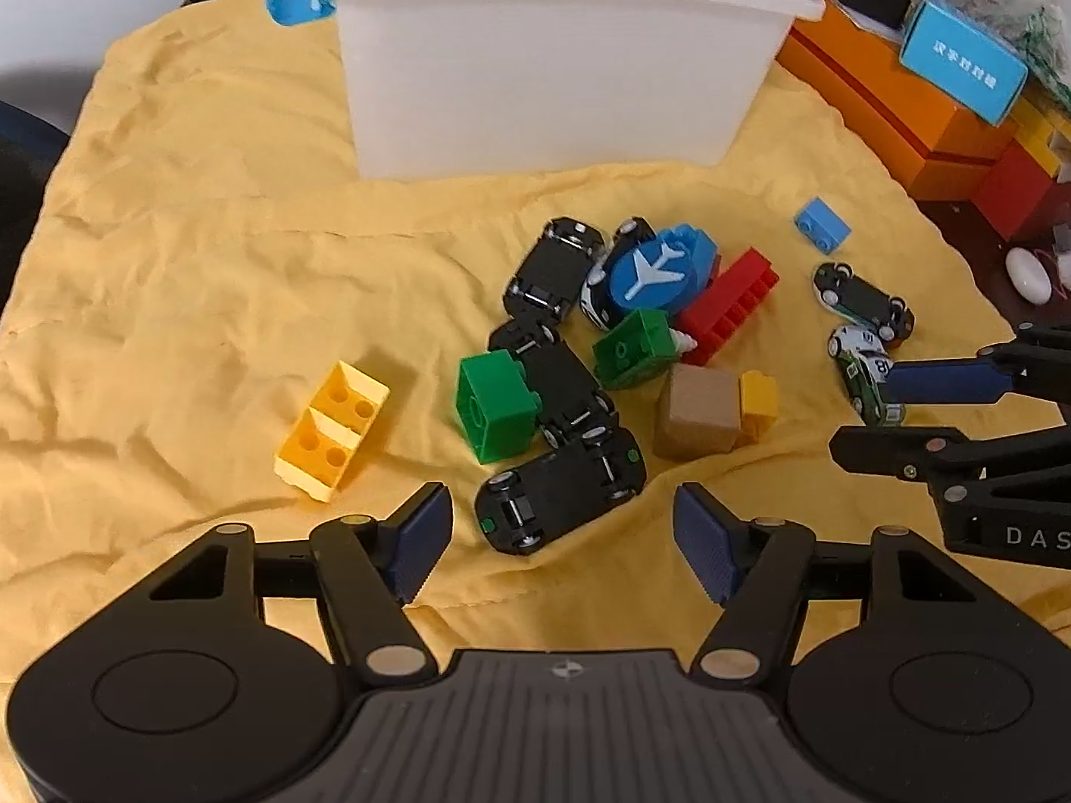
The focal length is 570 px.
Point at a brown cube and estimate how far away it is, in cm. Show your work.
Location: (698, 401)
Edges: (695, 458), (702, 367)
Span in pixels = sqrt((702 - 695)^2 + (458 - 367)^2) = 91 px
Actual span ≈ 3.8 cm
Distance from the camera = focal length * actual span / span in pixels = 570 * 3.8 / 91 = 23.8 cm
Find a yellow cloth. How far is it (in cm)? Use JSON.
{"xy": [210, 253], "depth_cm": 24.7}
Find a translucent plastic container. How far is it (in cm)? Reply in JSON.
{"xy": [509, 31], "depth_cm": 22.8}
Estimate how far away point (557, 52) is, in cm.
24.7
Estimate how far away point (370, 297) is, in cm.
25.0
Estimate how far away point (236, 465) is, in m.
0.196
